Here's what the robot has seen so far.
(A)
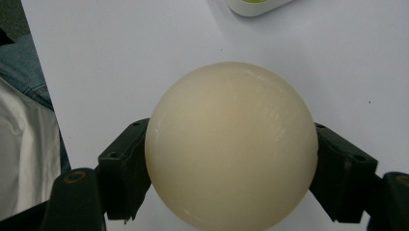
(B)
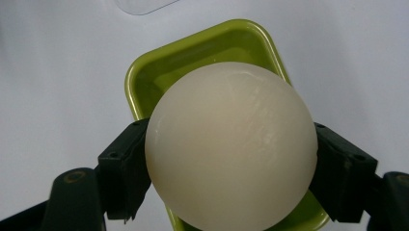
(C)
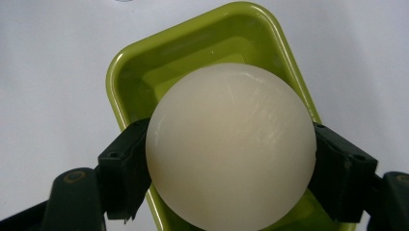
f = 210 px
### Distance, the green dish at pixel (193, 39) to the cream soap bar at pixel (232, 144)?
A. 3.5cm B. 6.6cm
B. 6.6cm

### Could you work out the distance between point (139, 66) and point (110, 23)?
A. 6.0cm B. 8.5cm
A. 6.0cm

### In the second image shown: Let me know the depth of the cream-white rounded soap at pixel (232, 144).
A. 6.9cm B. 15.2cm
A. 6.9cm

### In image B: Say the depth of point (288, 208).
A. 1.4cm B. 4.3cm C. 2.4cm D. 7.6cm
D. 7.6cm

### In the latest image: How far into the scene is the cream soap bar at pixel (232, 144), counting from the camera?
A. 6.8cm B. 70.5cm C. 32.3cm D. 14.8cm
A. 6.8cm

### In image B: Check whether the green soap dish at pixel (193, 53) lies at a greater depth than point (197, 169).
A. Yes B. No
A. Yes

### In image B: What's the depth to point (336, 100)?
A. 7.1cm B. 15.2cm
B. 15.2cm

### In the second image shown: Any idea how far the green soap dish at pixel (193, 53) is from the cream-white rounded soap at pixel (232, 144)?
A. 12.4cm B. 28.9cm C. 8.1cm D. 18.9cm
C. 8.1cm

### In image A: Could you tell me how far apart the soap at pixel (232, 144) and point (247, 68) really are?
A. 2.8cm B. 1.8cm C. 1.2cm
A. 2.8cm

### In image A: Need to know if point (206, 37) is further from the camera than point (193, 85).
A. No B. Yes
B. Yes

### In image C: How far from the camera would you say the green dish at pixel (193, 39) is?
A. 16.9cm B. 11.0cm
B. 11.0cm

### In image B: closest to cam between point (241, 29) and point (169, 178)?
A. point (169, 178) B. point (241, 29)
A. point (169, 178)

